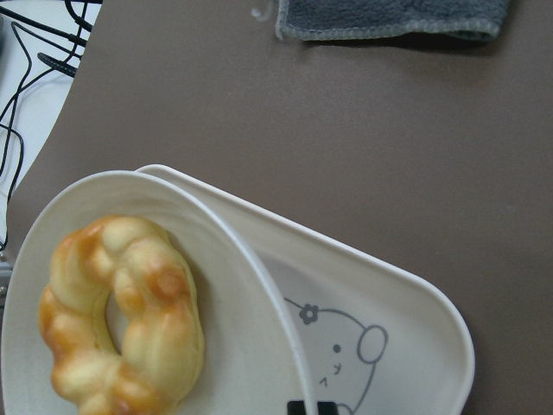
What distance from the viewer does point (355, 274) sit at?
192 mm

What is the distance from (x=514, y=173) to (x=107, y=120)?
0.258 metres

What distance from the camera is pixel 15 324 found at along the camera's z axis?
22.4cm

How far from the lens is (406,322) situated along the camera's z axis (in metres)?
0.178

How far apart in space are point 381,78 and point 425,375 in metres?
0.140

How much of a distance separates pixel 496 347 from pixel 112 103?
10.88 inches

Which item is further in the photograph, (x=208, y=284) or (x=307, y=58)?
(x=307, y=58)

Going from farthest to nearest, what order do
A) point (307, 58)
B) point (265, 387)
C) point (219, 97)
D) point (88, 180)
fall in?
point (219, 97) > point (307, 58) > point (88, 180) > point (265, 387)

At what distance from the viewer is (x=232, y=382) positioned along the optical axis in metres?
0.178

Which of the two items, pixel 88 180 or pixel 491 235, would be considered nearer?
pixel 491 235

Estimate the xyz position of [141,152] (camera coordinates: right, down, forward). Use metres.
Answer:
(-0.092, -0.036, 0.268)

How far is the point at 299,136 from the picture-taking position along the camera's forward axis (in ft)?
0.708

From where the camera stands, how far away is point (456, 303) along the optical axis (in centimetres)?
17.2

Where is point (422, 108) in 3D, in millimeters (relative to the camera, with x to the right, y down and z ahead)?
(68, -46, 188)

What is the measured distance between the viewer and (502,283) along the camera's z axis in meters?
0.165

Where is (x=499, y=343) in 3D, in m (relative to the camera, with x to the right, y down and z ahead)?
(0.091, 0.056, 0.163)

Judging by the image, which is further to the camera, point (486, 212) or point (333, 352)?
point (333, 352)

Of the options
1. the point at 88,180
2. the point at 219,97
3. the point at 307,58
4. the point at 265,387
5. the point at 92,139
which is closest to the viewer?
the point at 265,387

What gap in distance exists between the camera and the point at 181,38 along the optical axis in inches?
10.41

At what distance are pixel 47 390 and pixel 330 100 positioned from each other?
0.722 feet

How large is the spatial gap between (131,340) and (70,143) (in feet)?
0.643

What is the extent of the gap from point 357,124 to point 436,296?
90 millimetres

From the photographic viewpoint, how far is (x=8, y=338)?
0.224 m
